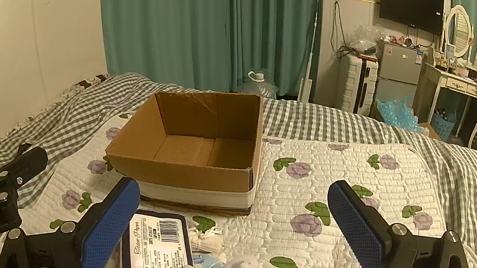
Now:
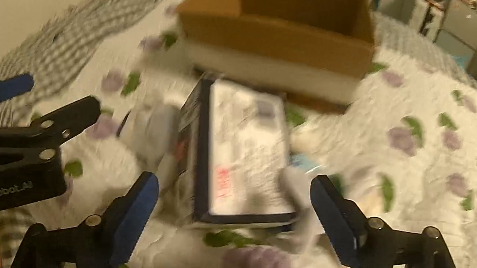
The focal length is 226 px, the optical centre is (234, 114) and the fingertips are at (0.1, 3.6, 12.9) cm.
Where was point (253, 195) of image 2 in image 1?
out of view
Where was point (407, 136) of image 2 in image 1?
[312, 220]
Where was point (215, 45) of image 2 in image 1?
[137, 178]
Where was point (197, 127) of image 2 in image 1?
[121, 244]
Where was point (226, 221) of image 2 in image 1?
out of view
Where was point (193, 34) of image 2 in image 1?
[119, 170]
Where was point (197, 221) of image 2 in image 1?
out of view
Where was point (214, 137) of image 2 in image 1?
[132, 250]
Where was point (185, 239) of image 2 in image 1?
out of view
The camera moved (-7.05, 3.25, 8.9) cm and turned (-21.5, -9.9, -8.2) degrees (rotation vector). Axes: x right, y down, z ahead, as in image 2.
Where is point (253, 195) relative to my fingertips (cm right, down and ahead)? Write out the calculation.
Match in image 1: out of view, so can't triangulate
Depth ≈ 14.4 cm
Right of the camera ≈ 1.3 cm
Down from the camera ≈ 5.5 cm
From the fingertips = (right, down, depth) − fingertips = (1.3, 5.5, 14.4) − (0.1, 3.6, 12.9) = (1.2, 1.9, 1.5) cm
Between the fingers? no
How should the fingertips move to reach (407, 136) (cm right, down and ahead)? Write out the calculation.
Match in image 1: (312, 220)
Lens distortion: too large to triangulate
Depth ≈ 22.9 cm
Right of the camera ≈ 22.6 cm
Down from the camera ≈ 2.9 cm
From the fingertips = (right, down, depth) − fingertips = (22.6, 2.9, 22.9) − (0.1, 3.6, 12.9) = (22.5, -0.7, 10.0) cm
Between the fingers? no
